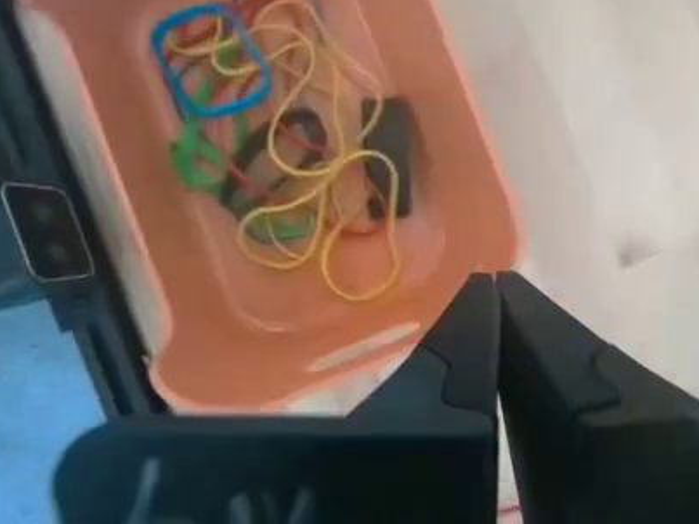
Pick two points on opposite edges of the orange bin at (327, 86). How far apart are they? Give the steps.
Physical size: about 14.0 cm
Opposite edges: (110, 169), (446, 42)
Apparent size = sqrt((446 - 110)^2 + (169 - 42)^2) = 359 px
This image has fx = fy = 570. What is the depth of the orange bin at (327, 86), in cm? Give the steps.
Depth = focal length * physical size / apparent size = 570 * 14.0 / 359 = 22.2 cm
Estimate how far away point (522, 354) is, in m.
0.07
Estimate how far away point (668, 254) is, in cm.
30.5
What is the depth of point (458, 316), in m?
0.09
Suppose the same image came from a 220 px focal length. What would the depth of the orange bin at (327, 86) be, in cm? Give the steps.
Depth = focal length * physical size / apparent size = 220 * 14.0 / 359 = 8.6 cm
